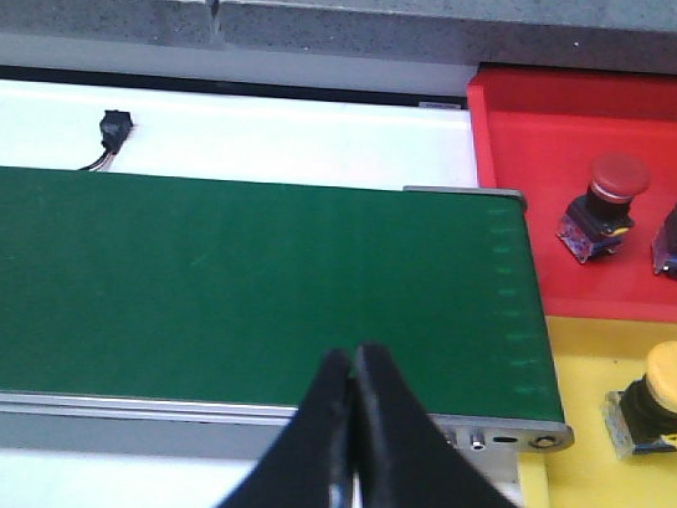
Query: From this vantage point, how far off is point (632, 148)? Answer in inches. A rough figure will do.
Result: about 20 inches
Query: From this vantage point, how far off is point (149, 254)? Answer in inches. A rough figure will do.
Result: about 14 inches
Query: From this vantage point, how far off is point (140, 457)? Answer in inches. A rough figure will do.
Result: about 14 inches
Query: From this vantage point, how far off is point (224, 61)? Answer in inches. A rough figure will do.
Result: about 21 inches
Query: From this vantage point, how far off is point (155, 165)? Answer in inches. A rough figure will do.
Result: about 19 inches
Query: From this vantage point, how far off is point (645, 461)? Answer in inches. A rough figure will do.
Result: about 14 inches
